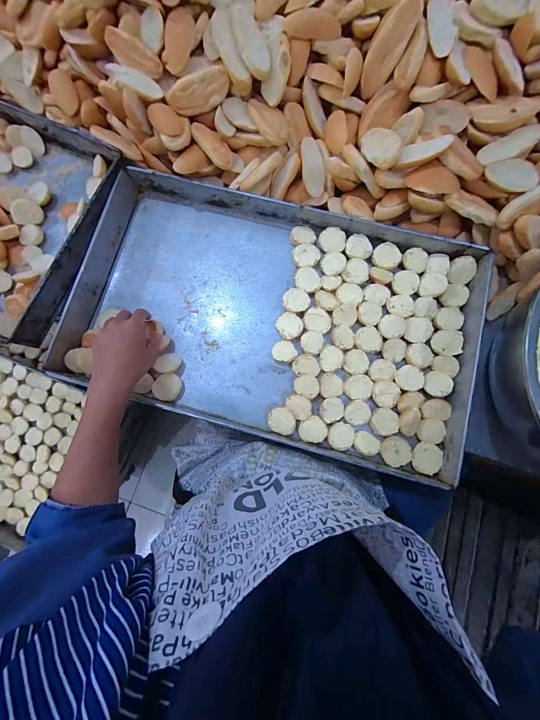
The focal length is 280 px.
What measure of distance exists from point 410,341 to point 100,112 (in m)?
0.635

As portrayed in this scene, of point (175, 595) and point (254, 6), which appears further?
point (254, 6)

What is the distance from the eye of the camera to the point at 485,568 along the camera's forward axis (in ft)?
1.988

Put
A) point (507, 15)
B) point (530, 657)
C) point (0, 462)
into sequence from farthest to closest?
point (0, 462) → point (507, 15) → point (530, 657)

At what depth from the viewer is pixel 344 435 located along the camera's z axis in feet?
1.411

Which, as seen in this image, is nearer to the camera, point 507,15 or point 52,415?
point 507,15

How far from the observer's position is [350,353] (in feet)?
1.488

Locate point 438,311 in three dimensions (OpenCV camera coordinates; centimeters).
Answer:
(27.2, -7.8, 45.7)

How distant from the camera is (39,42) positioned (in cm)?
43.9

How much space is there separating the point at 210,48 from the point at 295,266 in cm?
32.8

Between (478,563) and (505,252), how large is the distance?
65.4cm

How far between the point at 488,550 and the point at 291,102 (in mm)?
933

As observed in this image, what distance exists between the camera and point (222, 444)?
0.474 metres

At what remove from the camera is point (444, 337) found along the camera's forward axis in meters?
0.440

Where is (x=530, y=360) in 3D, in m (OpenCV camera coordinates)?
(0.294, 0.000, 0.319)

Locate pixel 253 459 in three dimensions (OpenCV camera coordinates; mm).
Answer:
(-24, 147, 416)

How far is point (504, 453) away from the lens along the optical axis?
42.3cm

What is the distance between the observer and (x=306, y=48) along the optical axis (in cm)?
41.5

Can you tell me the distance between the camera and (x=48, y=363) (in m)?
0.430

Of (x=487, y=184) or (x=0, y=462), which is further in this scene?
(x=0, y=462)

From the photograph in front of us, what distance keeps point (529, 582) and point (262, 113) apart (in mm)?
896

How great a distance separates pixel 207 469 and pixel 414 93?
62.4cm

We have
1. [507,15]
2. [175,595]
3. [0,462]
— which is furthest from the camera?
[0,462]
